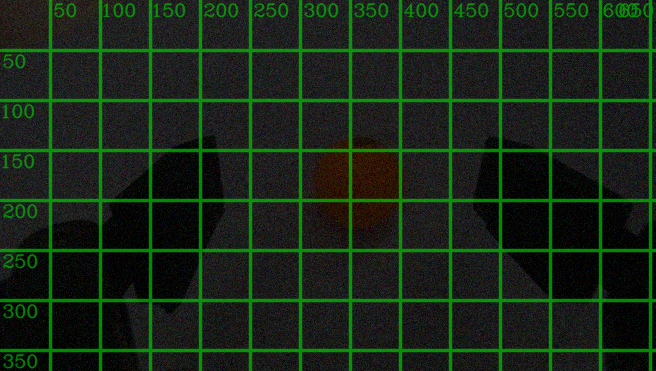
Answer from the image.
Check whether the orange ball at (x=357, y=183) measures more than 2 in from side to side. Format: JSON {"value": false}
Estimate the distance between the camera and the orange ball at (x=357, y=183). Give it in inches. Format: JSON {"value_in": 5.2}
